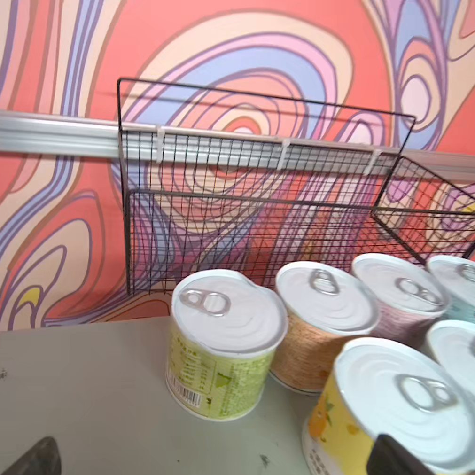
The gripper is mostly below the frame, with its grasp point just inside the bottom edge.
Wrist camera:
The straight-line distance between the gripper tips and the pink-labelled can is 216 mm.
